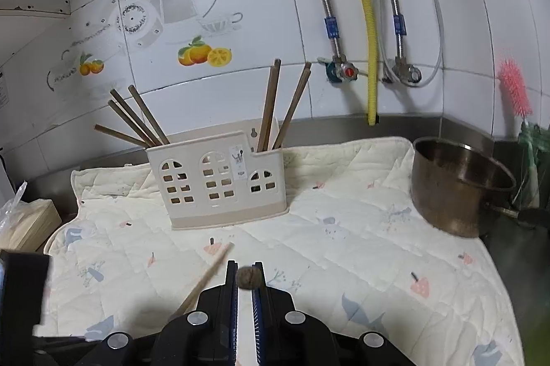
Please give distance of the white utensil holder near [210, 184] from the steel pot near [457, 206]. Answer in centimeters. 35.0 centimeters.
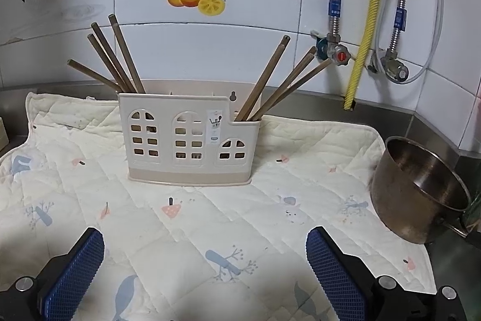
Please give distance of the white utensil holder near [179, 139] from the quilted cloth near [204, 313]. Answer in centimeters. 22.1 centimeters.
